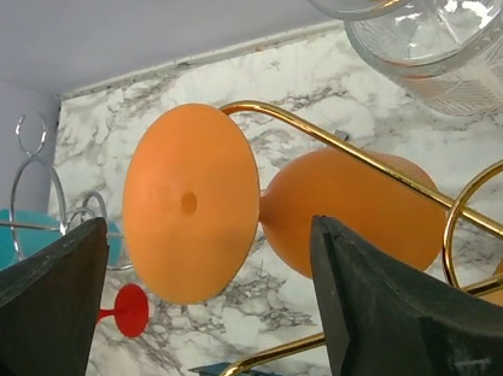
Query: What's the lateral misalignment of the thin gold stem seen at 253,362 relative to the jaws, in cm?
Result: right: 1.4
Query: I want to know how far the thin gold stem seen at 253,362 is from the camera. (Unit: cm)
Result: 16.1
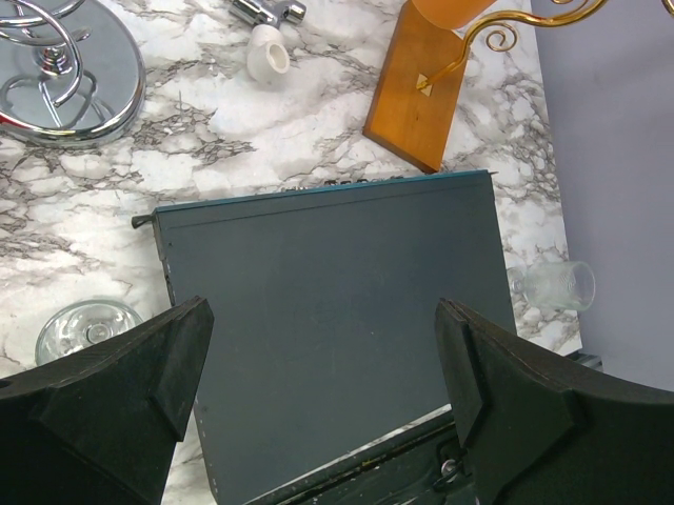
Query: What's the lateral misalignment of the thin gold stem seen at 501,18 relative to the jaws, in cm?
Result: right: 17.7
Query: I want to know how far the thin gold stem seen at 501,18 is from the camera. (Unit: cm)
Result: 43.0
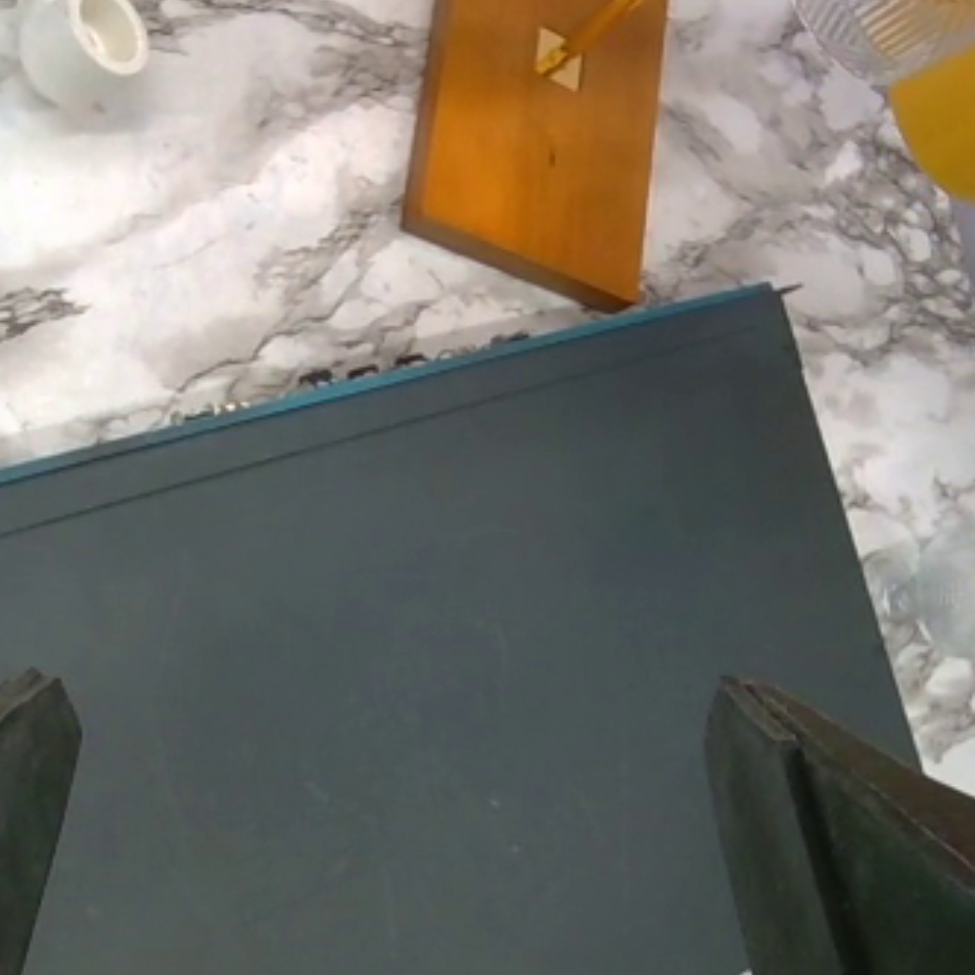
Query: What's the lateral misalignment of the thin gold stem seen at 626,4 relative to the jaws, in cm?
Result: right: 8.9
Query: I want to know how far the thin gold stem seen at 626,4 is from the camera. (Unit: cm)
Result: 50.0
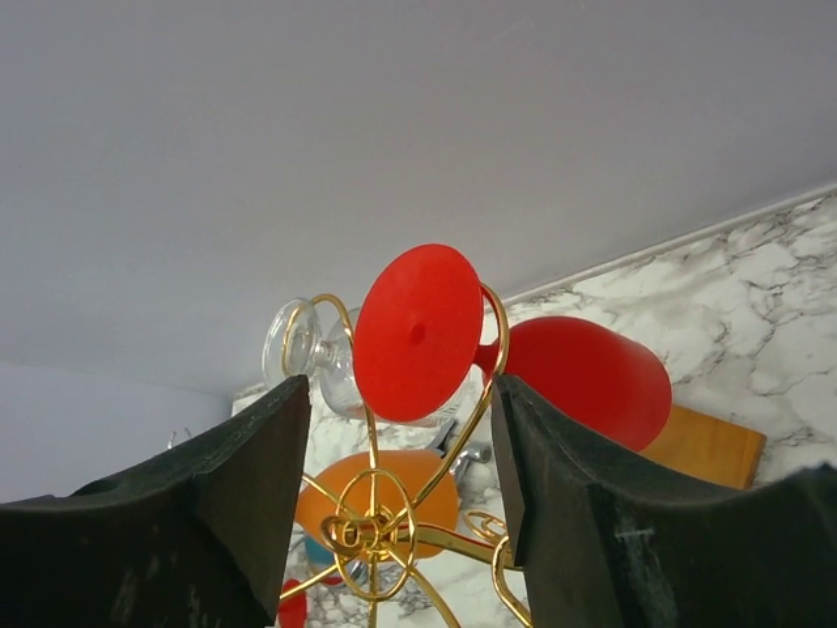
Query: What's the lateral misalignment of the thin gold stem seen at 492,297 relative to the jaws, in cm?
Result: right: 3.2
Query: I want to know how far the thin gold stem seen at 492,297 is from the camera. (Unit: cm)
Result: 19.3
